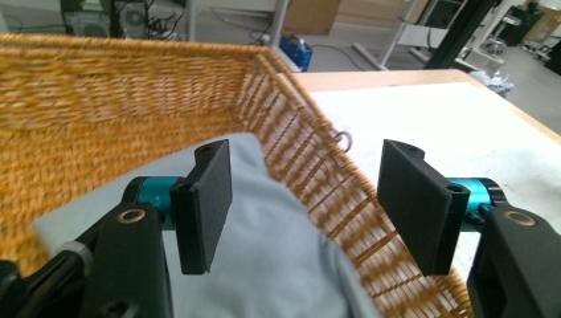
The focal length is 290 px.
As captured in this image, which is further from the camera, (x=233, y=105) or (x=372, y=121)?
(x=372, y=121)

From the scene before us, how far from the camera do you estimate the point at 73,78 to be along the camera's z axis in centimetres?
26.4

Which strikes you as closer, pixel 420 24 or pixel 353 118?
pixel 353 118

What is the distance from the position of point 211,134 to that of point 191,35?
1.571m

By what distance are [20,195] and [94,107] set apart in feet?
0.338

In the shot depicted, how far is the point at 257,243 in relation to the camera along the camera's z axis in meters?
0.250

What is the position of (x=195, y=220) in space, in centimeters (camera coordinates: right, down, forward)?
(-2.2, 1.6, 7.4)

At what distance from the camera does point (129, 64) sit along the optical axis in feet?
0.928

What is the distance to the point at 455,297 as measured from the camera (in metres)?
0.189

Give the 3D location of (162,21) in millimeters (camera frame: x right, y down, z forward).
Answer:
(-792, -915, 1904)

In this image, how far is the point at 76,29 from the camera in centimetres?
116.3

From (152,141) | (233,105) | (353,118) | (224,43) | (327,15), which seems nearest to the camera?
(152,141)

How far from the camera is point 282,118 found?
12.37 inches

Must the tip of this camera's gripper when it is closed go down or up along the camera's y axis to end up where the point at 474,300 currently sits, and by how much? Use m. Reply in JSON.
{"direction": "down", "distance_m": 0.027}

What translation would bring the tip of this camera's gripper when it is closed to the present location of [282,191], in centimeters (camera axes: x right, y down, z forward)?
(-0.8, 2.6, 18.0)

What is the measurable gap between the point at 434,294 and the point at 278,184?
0.535 feet

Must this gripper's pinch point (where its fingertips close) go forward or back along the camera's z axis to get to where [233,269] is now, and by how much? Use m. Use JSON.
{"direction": "forward", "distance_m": 0.116}

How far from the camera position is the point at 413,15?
2134 millimetres

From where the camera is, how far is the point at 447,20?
2.197m

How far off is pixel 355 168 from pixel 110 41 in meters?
0.252

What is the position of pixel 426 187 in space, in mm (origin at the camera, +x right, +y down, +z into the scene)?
(40, 8, 79)

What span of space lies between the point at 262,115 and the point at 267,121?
1.1cm

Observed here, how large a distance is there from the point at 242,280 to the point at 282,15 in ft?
6.339

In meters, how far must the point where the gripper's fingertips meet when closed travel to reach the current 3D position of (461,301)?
0.157

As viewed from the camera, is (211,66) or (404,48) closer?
(211,66)

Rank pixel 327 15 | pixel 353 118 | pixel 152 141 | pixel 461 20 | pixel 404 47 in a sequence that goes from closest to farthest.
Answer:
pixel 152 141 < pixel 353 118 < pixel 461 20 < pixel 327 15 < pixel 404 47

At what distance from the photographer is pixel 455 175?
412 mm
